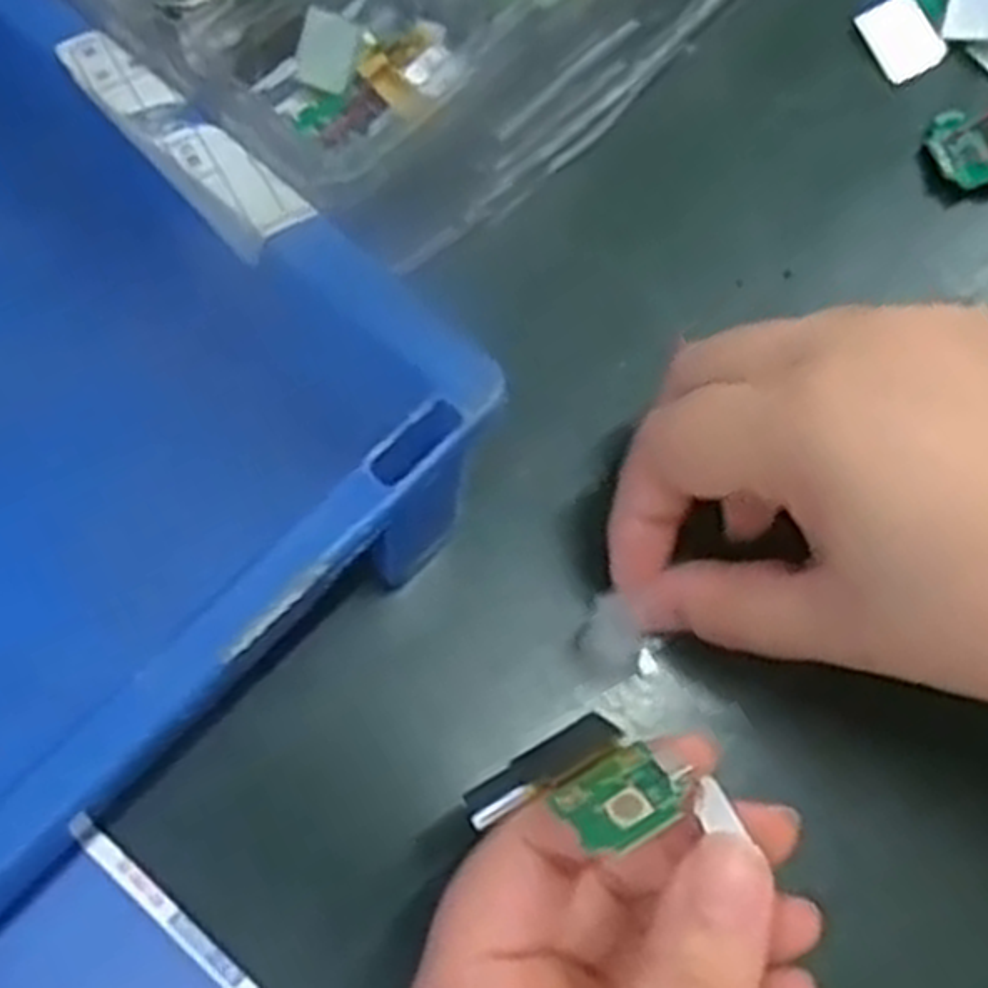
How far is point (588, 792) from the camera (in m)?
0.256
